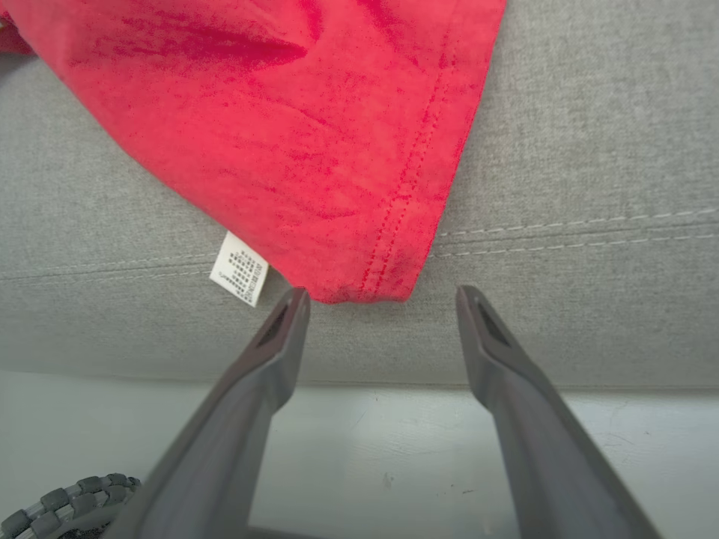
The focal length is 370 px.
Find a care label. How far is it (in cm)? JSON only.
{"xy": [238, 278], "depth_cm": 16.5}
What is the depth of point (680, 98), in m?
0.115
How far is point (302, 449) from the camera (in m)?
0.338
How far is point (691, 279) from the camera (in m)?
0.125
